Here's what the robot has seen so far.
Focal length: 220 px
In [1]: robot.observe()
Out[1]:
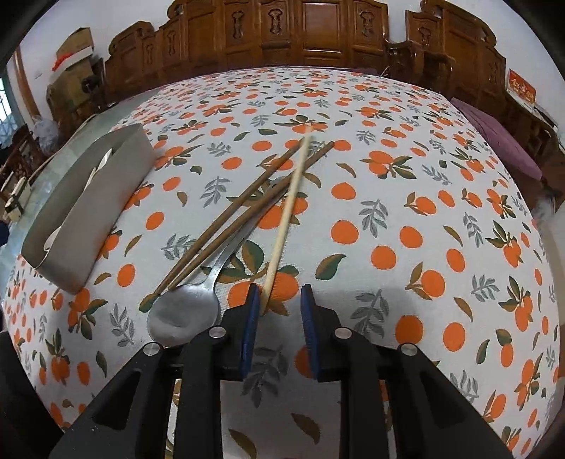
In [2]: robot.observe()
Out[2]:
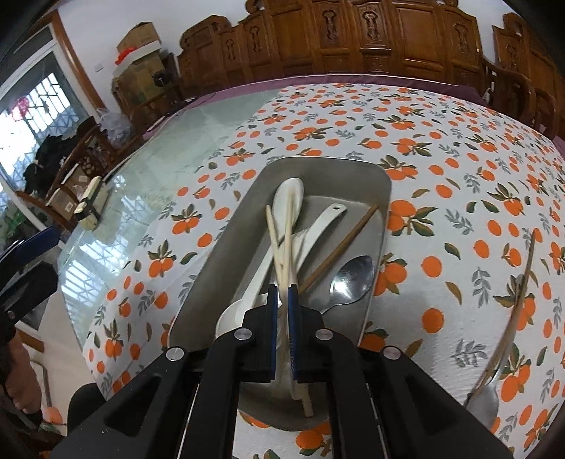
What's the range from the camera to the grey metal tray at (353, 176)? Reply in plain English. That's 7.6 inches.
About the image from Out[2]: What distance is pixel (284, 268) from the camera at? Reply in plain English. The depth is 6.8 inches.
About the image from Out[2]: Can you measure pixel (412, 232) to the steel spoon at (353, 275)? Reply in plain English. 3.2 inches
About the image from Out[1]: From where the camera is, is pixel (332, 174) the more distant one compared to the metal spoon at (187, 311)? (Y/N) Y
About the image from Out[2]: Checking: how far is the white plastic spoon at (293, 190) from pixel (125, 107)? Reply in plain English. About 79.1 inches, straight-line.
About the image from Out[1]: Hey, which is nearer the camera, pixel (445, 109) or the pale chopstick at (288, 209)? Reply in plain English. The nearer one is the pale chopstick at (288, 209).
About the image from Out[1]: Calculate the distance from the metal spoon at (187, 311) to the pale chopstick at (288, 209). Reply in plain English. Looks like 4.1 inches.
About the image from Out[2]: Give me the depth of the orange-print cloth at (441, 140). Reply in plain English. Maybe 9.6 inches.
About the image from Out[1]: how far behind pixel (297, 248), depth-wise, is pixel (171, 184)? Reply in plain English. It's 2.1 inches deeper.
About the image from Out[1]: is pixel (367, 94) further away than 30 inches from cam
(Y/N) N
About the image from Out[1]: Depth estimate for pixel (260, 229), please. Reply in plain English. I'd say 6.3 inches.
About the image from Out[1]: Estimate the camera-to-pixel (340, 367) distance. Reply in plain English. Estimated at 2.5 inches.
